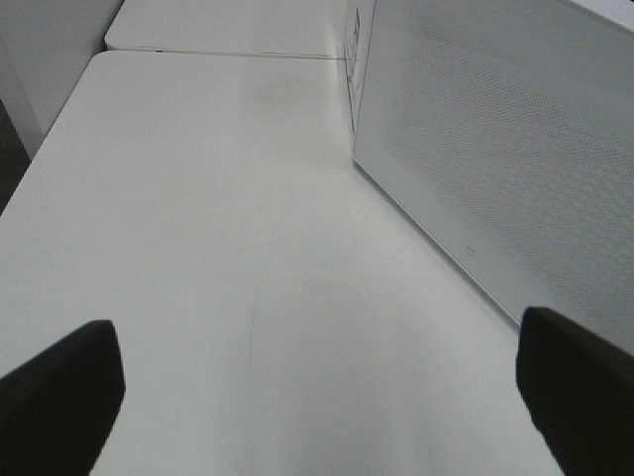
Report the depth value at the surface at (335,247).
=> approx. 46.1 cm
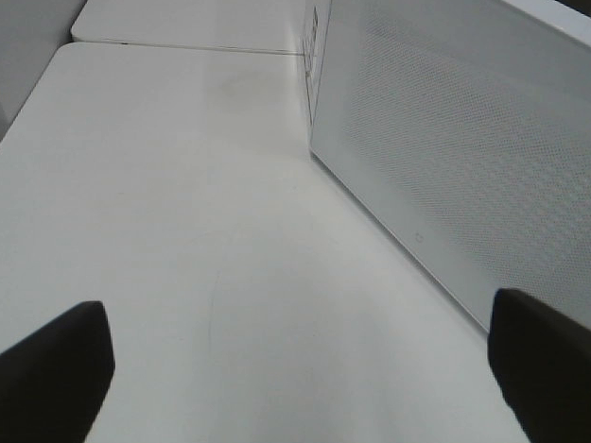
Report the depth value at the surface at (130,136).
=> approx. 53.7 cm
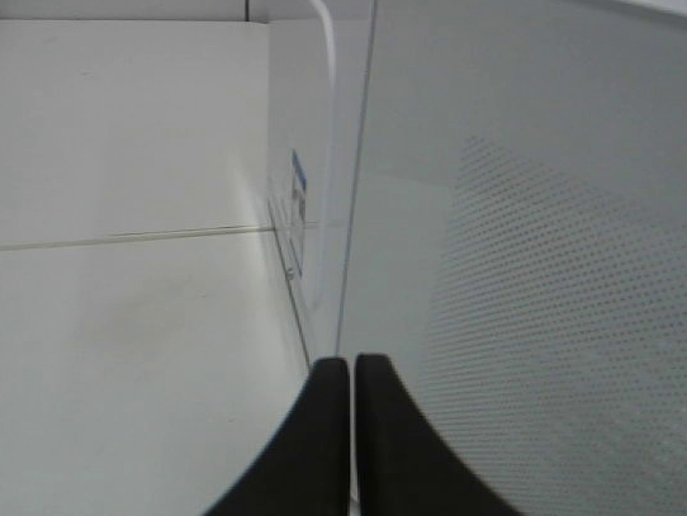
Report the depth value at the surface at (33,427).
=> approx. 33.5 cm
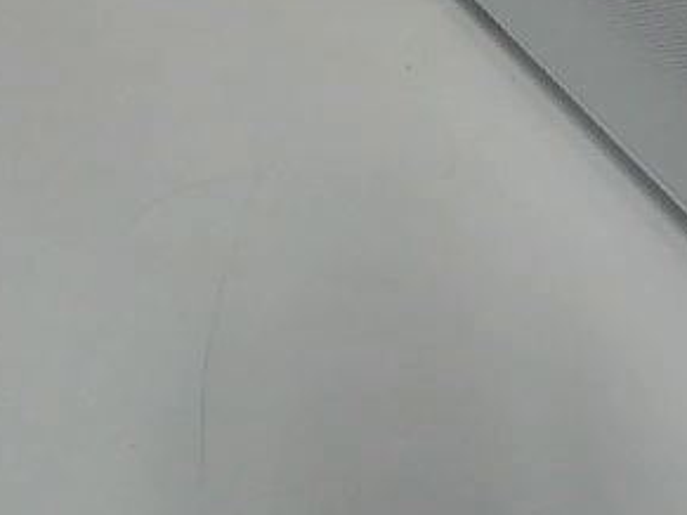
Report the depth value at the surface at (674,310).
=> approx. 43.1 cm
